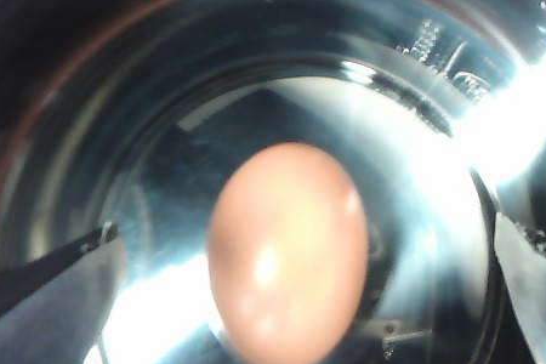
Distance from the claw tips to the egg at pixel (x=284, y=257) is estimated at 0.5 in.
